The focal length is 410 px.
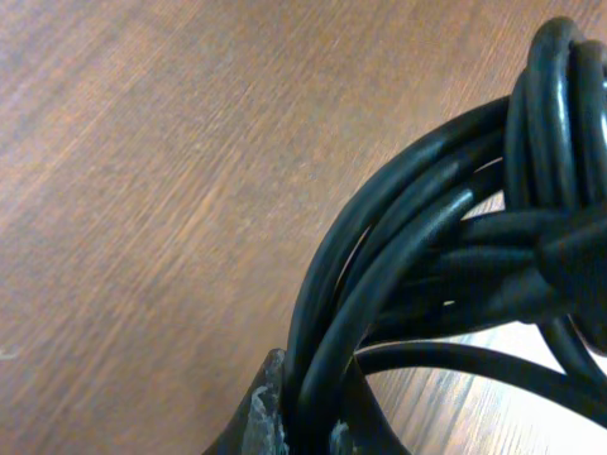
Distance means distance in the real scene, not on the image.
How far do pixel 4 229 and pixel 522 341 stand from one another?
29.9cm

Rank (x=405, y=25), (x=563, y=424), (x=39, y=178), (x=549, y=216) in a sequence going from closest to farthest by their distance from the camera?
1. (x=549, y=216)
2. (x=563, y=424)
3. (x=39, y=178)
4. (x=405, y=25)

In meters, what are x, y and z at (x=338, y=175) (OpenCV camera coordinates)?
(0.022, -0.033, 0.256)

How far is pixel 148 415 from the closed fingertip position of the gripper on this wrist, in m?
0.147

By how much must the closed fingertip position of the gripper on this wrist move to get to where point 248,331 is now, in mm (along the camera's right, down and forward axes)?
(-32, 22, 124)

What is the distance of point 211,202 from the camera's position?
0.249 m

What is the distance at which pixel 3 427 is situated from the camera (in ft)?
0.666

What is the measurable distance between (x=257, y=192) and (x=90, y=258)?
0.101 metres

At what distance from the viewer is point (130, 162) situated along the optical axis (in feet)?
0.854

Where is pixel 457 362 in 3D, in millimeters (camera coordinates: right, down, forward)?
(33, 29, 86)

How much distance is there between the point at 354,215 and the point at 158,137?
0.224m

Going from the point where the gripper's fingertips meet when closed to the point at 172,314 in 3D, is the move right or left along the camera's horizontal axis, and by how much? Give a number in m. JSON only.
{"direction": "left", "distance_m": 0.073}

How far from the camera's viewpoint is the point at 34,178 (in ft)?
0.839

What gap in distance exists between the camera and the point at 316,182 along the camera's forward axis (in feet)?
0.834

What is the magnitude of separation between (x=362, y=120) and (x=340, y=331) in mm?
223

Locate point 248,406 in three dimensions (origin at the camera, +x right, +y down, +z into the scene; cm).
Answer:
(-0.9, 2.9, 6.7)

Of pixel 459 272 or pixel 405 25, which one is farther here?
pixel 405 25

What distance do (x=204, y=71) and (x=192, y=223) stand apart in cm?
11.5

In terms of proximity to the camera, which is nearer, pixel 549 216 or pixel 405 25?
pixel 549 216

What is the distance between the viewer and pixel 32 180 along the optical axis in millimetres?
255

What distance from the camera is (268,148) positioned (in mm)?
264

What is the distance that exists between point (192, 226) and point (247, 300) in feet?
0.181

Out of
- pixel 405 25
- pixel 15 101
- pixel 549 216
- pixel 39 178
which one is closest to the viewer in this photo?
pixel 549 216

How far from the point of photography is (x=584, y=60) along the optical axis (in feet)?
0.228

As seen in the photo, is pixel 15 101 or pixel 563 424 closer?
pixel 563 424

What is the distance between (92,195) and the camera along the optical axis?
9.89 inches

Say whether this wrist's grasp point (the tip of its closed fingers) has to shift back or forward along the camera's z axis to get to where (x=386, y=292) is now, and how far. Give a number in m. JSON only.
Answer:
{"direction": "back", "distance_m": 0.026}
